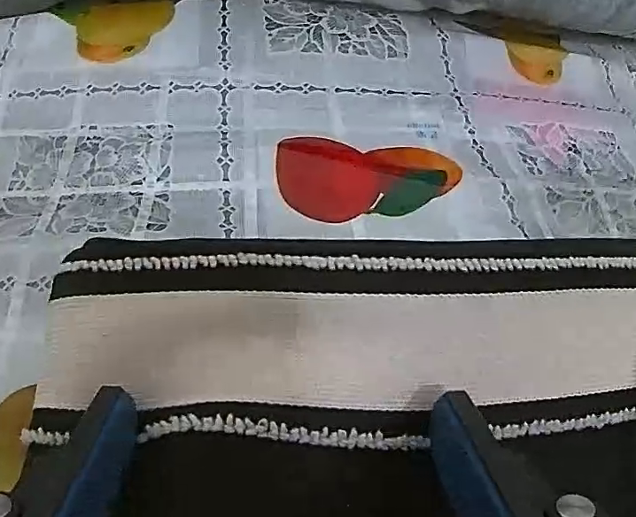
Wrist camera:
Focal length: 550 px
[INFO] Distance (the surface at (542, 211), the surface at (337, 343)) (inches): 5.8
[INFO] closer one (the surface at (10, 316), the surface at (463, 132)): surface at (10, 316)
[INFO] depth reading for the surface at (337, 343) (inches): 4.8
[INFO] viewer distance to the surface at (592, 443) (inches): 4.7
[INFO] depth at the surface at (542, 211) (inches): 8.9
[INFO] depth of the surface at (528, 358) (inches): 4.9
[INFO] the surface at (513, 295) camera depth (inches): 5.2
